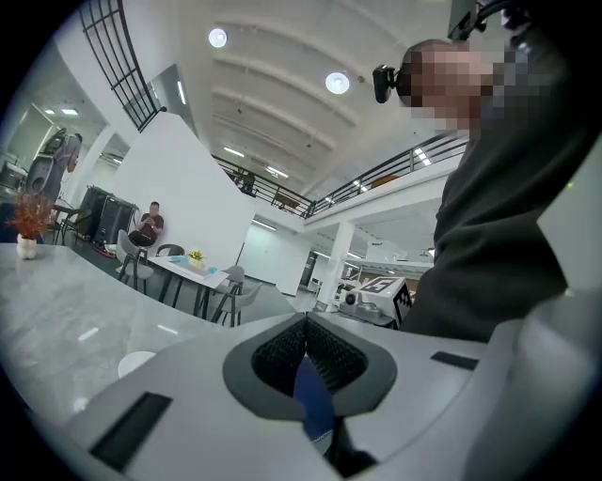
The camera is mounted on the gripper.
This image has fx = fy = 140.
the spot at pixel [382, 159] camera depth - 364.4 centimeters
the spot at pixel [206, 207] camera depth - 267.8 centimeters
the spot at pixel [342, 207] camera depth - 296.1 centimeters
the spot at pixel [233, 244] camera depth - 293.6 centimeters
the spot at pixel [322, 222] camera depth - 381.3 centimeters
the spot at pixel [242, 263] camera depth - 477.3 centimeters
